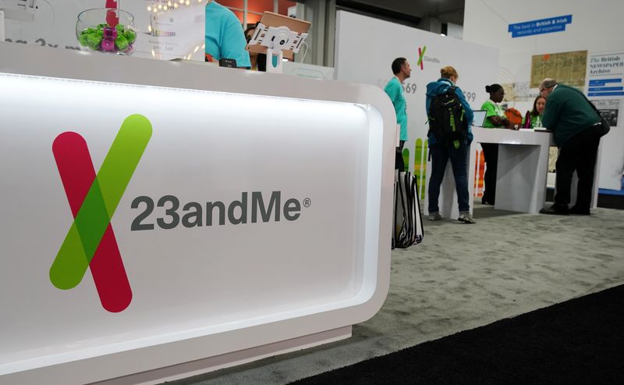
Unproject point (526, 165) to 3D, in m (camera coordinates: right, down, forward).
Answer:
(2.39, -0.30, 5.85)

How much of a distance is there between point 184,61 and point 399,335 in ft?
4.29

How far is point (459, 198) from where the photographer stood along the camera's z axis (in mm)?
5012

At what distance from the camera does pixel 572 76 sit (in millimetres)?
8625

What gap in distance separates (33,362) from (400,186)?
1459 mm

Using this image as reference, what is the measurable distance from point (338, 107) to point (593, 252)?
280 cm

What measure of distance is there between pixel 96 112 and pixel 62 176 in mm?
193

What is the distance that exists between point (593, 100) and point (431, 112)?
16.8 feet

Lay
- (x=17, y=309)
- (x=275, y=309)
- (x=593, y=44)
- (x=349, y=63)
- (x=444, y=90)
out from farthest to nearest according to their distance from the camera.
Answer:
(x=593, y=44) > (x=349, y=63) > (x=444, y=90) > (x=275, y=309) > (x=17, y=309)

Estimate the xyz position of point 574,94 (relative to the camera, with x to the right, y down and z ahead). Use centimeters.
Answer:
(276, -102, 552)

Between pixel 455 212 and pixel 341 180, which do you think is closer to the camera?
pixel 341 180

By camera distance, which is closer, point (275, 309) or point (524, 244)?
point (275, 309)

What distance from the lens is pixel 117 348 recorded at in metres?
1.50

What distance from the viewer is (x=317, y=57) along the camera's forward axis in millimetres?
12469

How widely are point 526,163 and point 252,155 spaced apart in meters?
4.87

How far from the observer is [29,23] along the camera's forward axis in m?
2.67

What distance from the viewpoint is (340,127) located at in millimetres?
1923

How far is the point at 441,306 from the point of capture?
8.07 ft

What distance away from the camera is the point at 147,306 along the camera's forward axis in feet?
5.20

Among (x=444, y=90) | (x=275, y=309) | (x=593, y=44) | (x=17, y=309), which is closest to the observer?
(x=17, y=309)

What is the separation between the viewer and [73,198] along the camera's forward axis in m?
1.43

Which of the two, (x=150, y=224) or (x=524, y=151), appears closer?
(x=150, y=224)

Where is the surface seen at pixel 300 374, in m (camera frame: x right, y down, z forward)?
(-0.04, 0.59, 1.71)
